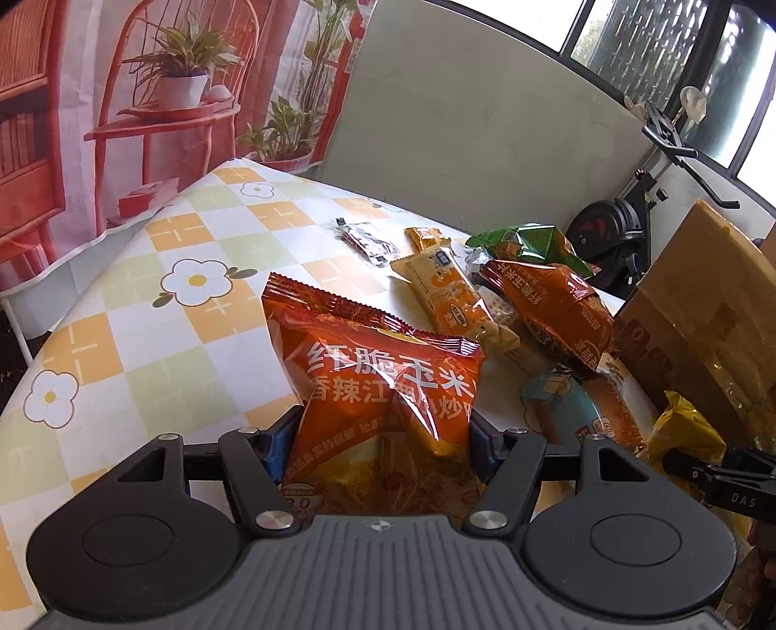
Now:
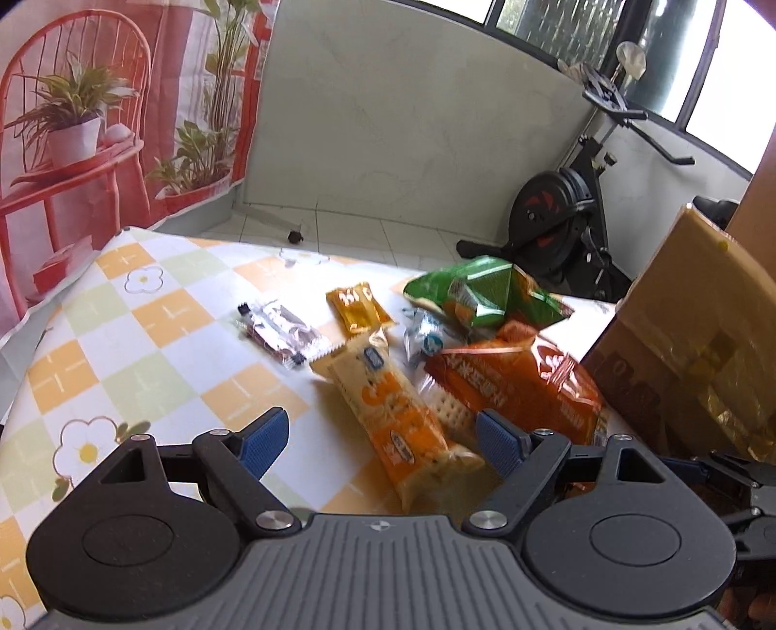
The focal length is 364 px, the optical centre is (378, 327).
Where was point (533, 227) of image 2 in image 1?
[584, 250]
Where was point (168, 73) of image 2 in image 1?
[271, 50]
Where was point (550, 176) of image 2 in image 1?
[605, 205]
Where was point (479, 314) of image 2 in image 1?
[525, 253]
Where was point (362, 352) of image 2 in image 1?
[434, 254]
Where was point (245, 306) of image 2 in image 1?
[342, 219]
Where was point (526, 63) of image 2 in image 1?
[595, 95]
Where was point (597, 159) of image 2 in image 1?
[650, 193]
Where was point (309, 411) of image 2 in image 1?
[387, 292]
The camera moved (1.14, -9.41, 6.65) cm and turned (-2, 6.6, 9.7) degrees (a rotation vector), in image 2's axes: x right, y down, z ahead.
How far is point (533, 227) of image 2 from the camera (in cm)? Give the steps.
Match in image 1: (584, 250)
Lens distortion: too large to triangulate
Estimated depth ~ 139.2 cm
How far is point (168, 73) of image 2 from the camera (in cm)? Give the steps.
Match in image 1: (271, 50)
Lens distortion: too large to triangulate
Estimated depth ~ 59.1 cm
